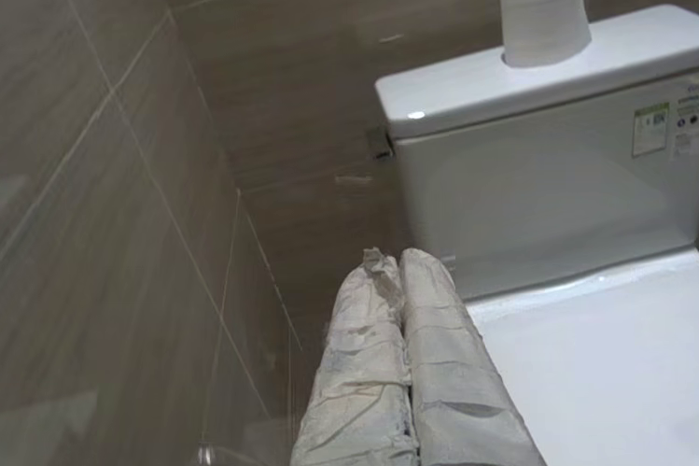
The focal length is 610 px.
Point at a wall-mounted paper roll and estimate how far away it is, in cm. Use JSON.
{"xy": [545, 23], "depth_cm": 72.6}
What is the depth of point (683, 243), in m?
0.883
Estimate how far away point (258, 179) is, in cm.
102.9
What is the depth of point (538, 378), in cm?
76.1
